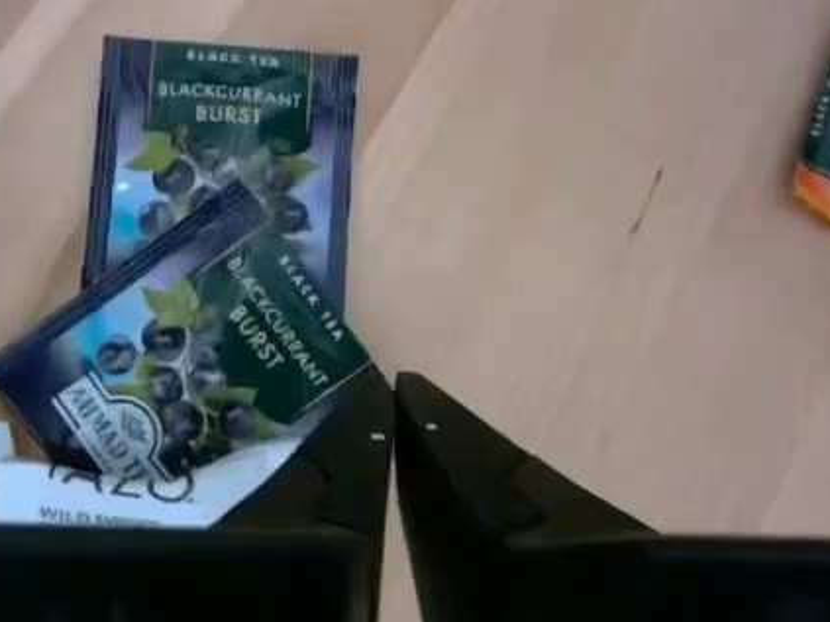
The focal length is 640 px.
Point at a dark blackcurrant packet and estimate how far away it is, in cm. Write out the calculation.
Pixel: (193, 360)
Opposite edges: (54, 460), (311, 276)
Span in the image = sqrt((311 - 54)**2 + (460 - 276)**2) = 316 px
True span ~ 7.2 cm
Distance from the camera = focal length * true span / span in the image = 640 * 7.2 / 316 = 14.6 cm
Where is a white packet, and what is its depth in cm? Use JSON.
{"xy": [44, 493], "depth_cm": 14.1}
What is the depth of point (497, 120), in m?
0.173
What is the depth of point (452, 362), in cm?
16.2
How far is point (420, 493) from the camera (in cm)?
8.7
